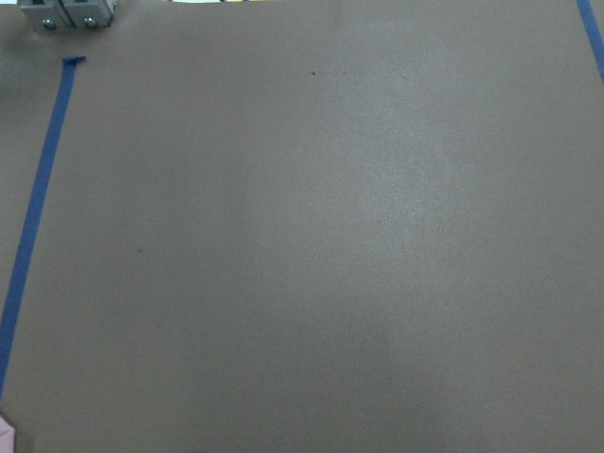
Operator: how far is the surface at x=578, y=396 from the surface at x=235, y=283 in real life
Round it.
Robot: 20 cm
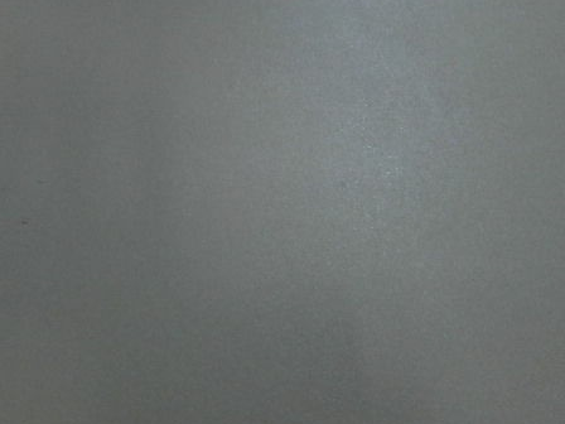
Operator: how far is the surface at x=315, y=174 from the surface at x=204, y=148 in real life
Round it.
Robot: 6 cm
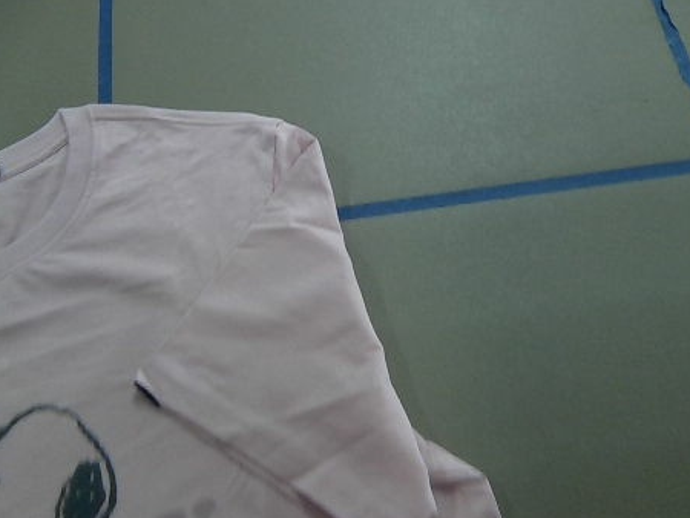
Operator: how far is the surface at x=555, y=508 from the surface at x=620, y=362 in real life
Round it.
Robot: 9 cm
